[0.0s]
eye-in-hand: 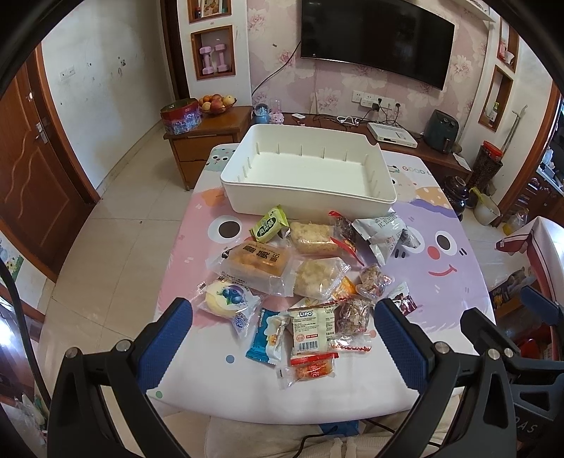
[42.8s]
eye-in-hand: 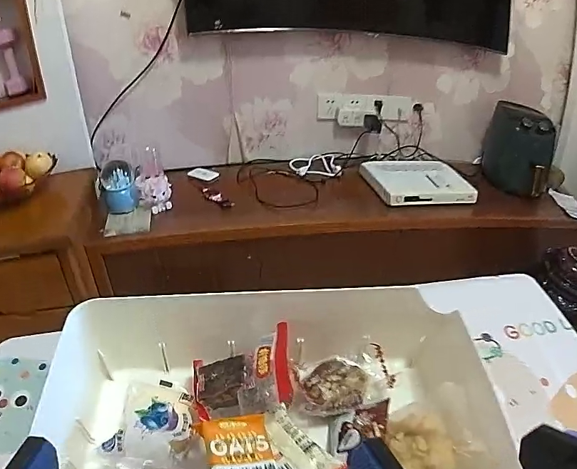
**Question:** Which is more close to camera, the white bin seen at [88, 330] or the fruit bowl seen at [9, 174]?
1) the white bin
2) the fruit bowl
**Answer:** 1

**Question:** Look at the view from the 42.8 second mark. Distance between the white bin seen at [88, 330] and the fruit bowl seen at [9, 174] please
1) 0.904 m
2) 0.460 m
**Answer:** 1

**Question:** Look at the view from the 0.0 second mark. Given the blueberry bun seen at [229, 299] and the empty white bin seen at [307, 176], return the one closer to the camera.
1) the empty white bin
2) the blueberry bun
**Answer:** 2

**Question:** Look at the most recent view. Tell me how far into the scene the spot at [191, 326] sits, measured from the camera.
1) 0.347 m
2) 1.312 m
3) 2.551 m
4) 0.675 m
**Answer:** 1

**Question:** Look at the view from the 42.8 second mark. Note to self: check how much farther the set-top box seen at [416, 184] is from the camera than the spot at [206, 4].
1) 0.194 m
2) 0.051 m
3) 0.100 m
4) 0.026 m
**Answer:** 1

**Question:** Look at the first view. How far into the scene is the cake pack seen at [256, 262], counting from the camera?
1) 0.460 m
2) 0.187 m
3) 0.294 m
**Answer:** 3

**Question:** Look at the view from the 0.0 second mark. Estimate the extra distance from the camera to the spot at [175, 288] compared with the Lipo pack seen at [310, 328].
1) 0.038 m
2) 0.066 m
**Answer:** 2

